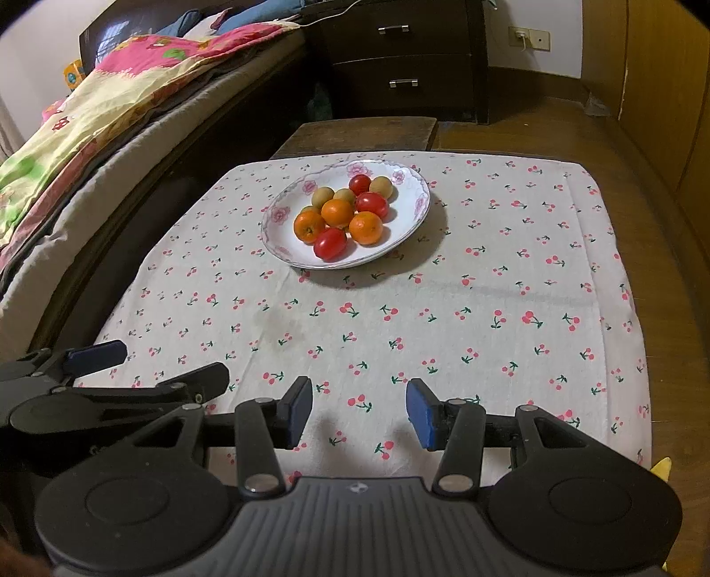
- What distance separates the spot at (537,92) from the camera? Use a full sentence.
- The distance from the camera to the spot at (537,92) is 1033 millimeters.
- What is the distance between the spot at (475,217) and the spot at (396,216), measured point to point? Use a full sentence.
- The segment joining the spot at (475,217) and the spot at (396,216) has a length of 87 millimeters.
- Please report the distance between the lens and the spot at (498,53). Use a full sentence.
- From the viewpoint of this photo, the spot at (498,53) is 964 millimeters away.
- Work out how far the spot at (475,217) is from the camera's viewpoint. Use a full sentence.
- Looking through the camera, the spot at (475,217) is about 332 millimeters away.
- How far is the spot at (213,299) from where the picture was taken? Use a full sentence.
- From the look of it, the spot at (213,299) is 346 millimeters from the camera.
